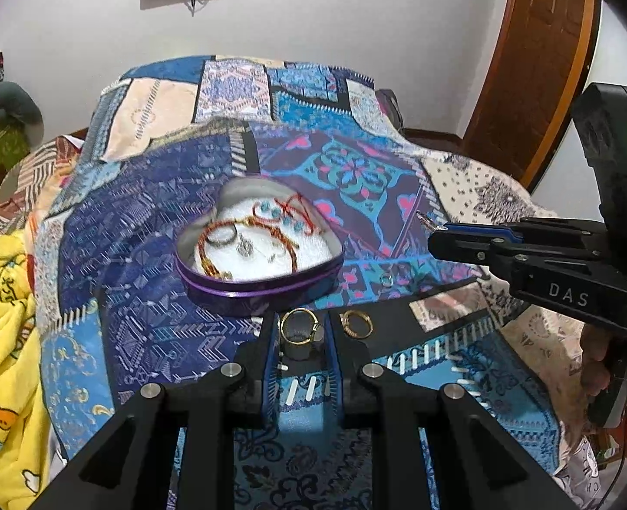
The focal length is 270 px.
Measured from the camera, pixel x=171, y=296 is 150 millimeters away.
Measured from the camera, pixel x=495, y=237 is 125 millimeters away.
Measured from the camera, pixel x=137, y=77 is 409 millimeters away.
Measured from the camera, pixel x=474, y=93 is 1544 millimeters away.
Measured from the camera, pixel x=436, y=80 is 1445 millimeters away.
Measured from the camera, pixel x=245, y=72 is 547 millimeters away.
